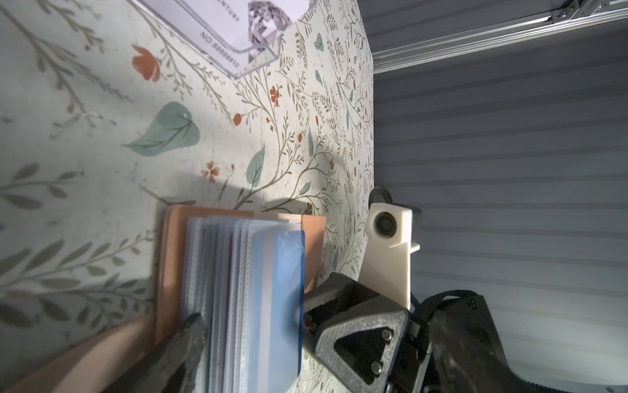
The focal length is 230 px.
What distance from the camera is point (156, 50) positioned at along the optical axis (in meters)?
0.097

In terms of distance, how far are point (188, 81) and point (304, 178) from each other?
132 millimetres

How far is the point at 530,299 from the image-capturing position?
519 mm

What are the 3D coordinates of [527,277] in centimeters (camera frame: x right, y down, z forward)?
(49.2, 17.5, 52.3)

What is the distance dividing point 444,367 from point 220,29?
6.48 inches

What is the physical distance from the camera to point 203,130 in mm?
119

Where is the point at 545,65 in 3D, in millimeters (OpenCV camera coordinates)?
(544, -288, 528)

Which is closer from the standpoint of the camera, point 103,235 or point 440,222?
point 103,235

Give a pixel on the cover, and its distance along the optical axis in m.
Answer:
(170, 255), 0.095 m

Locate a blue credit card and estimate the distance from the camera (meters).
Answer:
(286, 273), 0.130 meters

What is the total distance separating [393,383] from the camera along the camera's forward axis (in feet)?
0.561

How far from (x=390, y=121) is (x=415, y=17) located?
0.759 feet

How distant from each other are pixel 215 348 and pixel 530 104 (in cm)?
75.5

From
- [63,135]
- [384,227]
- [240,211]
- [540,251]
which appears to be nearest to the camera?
[63,135]

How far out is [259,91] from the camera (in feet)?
0.529

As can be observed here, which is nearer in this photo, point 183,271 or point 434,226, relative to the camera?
point 183,271

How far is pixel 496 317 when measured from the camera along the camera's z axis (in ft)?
1.781

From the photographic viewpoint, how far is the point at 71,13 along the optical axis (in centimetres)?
7.3

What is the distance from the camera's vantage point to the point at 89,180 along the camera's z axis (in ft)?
0.252
